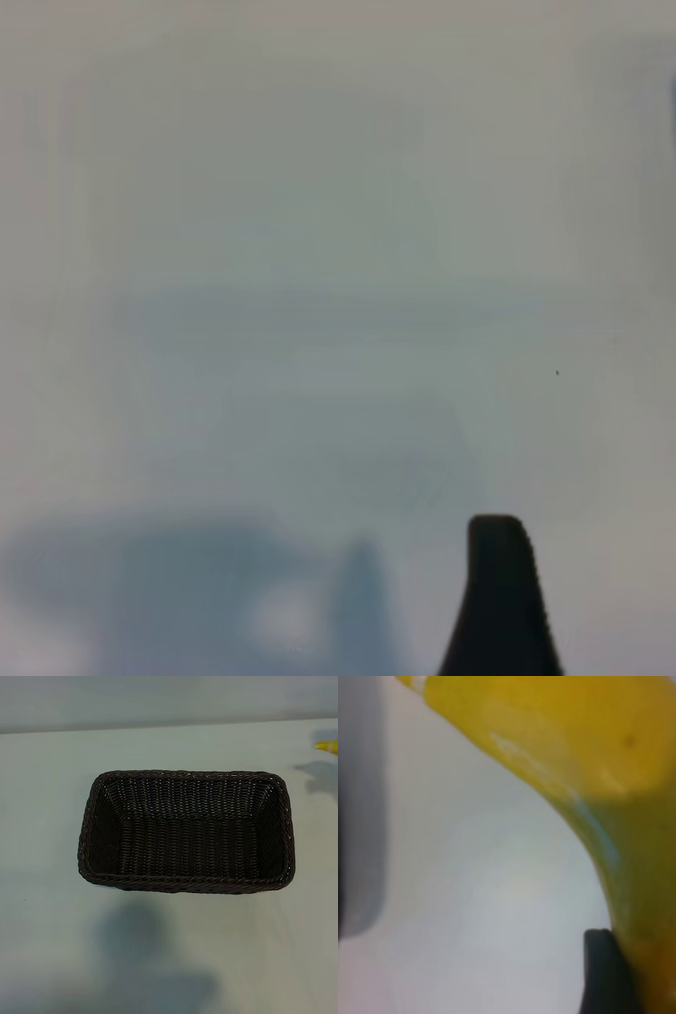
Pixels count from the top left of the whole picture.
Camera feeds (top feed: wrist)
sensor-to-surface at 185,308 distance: 11.9 inches
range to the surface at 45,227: 12.7 inches
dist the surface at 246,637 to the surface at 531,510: 4.2 inches
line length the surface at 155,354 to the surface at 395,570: 4.9 inches
